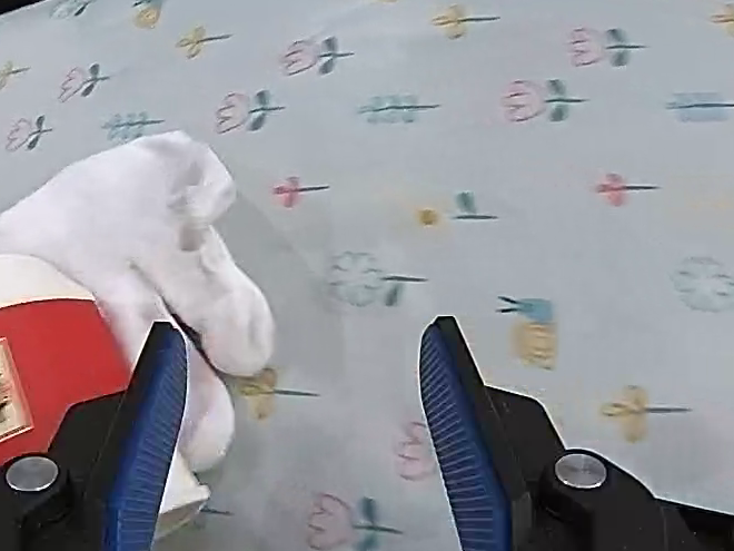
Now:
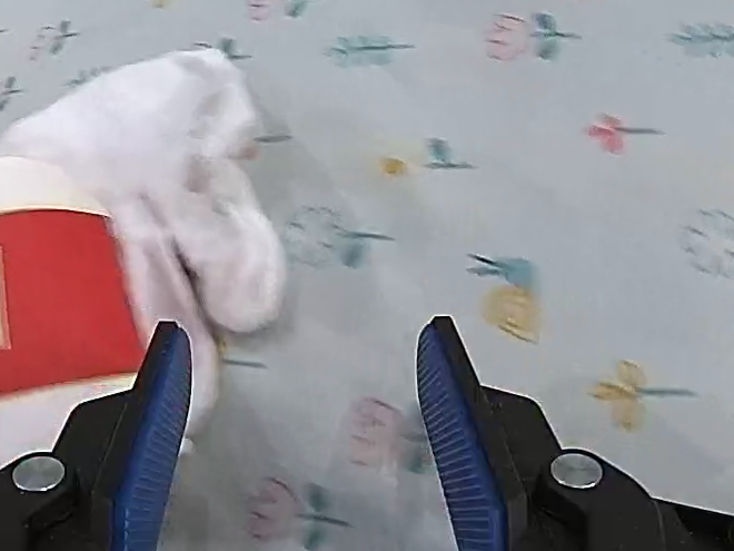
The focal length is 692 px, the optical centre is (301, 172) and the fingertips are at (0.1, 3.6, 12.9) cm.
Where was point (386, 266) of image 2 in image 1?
[422, 306]
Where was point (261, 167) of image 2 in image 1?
[303, 214]
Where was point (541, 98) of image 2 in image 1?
[553, 157]
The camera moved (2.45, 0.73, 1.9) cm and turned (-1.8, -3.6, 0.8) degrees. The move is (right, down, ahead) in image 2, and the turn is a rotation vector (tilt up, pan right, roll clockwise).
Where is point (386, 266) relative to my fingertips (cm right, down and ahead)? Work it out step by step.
Match in image 1: (422, 306)
Lens distortion: small
With the camera's turn undone = (422, 306) rotated by (1.8, 3.6, -0.8) degrees = (468, 283)
Parallax in x = 468 - 386 = 82 px
Pixels from centre = 468 - 301 = 167 px
Depth = (focal length * move right - pixels from centre * move ahead) / parallax = (692 * 2.45 - 167 * 1.9) / 82 = (1695.4 - 317.3) / 82 = 1378.1 / 82 = 16.8 cm
Right of the camera = (x - centre x) * depth / focal length = (386 - 301) * 16.8 / 692 = 2.1 cm
Down from the camera = (y - centre y) * depth / focal length = (266 - 172) * 16.8 / 692 = 2.3 cm
Offset = (right, down, depth) - fingertips = (2.1, 2.3, 16.8) - (0.1, 3.6, 12.9) = (2.0, -1.3, 3.9) cm
Is that point where the fingertips would close? no
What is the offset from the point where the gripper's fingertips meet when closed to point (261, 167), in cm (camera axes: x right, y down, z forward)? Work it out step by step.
Match in image 1: (303, 214)
Lens distortion: small
With the camera's turn undone = (303, 214) rotated by (1.8, 3.6, -0.8) degrees = (347, 192)
Parallax in x = 347 - 261 = 86 px
Pixels from centre = 347 - 301 = 46 px
Depth = (focal length * move right - pixels from centre * move ahead) / parallax = (692 * 2.45 - 46 * 1.9) / 86 = (1695.4 - 87.4) / 86 = 1608 / 86 = 18.7 cm
Right of the camera = (x - centre x) * depth / focal length = (261 - 301) * 18.7 / 692 = -1.1 cm
Down from the camera = (y - centre y) * depth / focal length = (167 - 172) * 18.7 / 692 = -0.1 cm
Offset = (right, down, depth) - fingertips = (-1.1, -0.1, 18.7) - (0.1, 3.6, 12.9) = (-1.2, -3.7, 5.8) cm
Is that point where the fingertips would close? no
